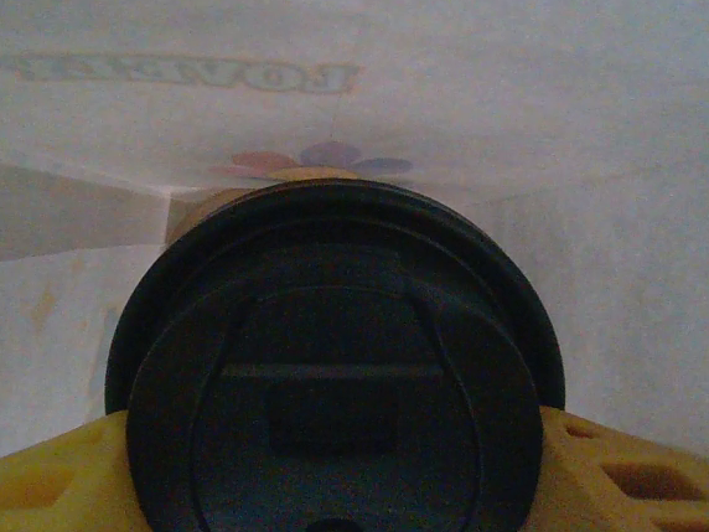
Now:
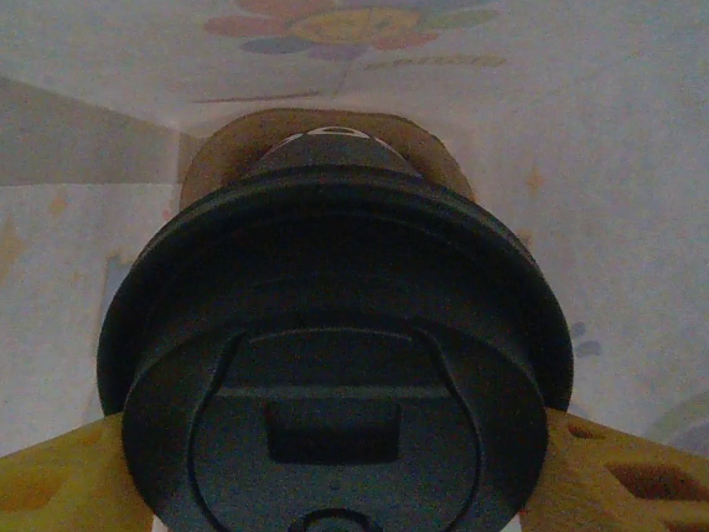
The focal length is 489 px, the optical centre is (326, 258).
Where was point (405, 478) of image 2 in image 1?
moved
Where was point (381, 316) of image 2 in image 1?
moved
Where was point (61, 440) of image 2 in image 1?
on the gripper
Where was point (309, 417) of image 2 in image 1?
moved
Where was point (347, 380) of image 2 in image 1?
moved
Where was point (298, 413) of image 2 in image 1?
moved
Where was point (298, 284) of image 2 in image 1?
moved
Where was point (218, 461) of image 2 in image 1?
moved
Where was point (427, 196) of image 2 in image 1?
moved
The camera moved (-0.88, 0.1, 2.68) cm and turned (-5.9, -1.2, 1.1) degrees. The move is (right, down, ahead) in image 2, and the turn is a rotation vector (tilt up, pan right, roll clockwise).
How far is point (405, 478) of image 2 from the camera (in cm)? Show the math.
Same point in image 1: it moved, so can't triangulate
Depth ≈ 7.9 cm
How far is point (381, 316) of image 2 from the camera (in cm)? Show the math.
Same point in image 1: it moved, so can't triangulate
Depth ≈ 7.1 cm
